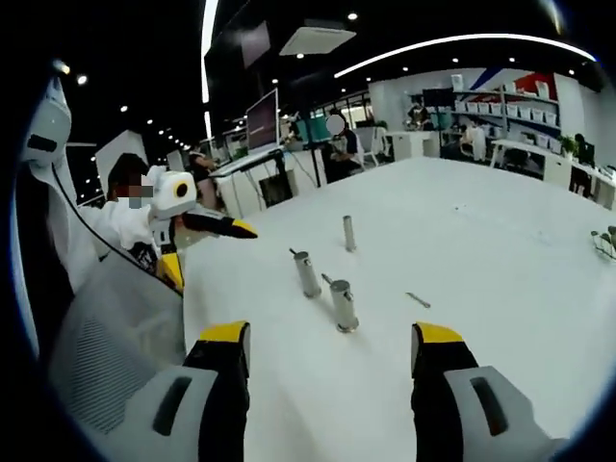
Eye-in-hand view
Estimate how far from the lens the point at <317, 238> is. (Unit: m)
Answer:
Its depth is about 0.42 metres.
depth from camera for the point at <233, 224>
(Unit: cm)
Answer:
The point at <233, 224> sits about 31 centimetres away.
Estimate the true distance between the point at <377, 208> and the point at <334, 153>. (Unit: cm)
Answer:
Roughly 222 centimetres.
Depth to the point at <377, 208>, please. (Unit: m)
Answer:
0.49 metres, roughly.
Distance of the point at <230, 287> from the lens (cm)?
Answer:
32 centimetres.
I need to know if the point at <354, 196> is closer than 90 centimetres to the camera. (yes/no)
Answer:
Yes
